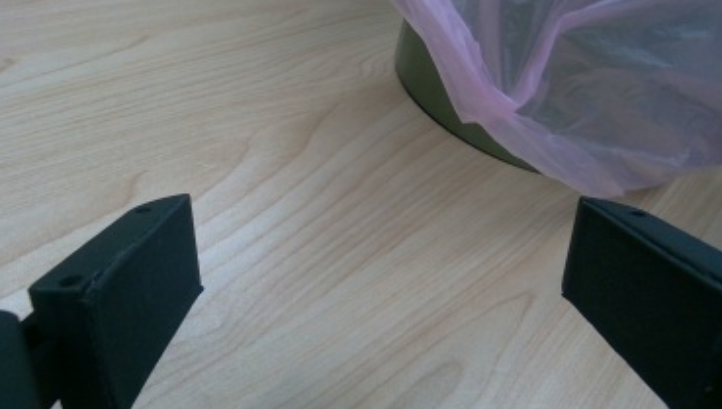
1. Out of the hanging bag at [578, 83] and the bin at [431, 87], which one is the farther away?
It would be the bin.
